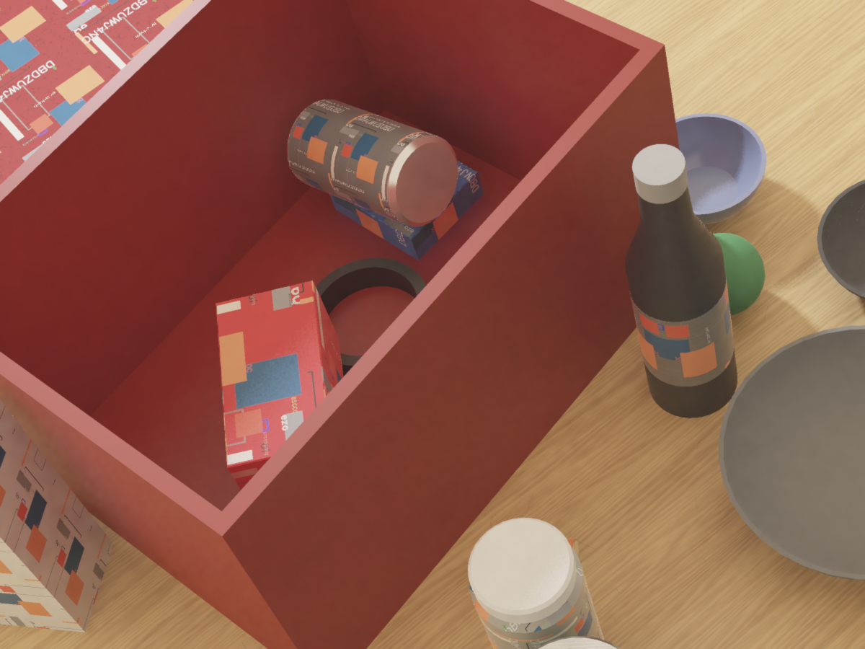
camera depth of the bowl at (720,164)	125.1 cm.
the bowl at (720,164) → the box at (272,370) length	37.2 cm.
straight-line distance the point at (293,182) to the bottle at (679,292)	38.6 cm.
